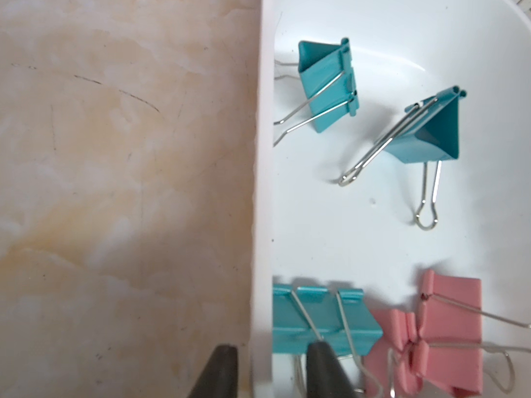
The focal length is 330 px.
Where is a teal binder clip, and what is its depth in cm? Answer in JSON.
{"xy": [327, 74], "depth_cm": 16.6}
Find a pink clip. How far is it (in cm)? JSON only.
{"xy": [450, 366], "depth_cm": 14.6}
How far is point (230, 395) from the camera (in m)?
0.08
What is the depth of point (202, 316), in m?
0.15
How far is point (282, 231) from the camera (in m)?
0.17
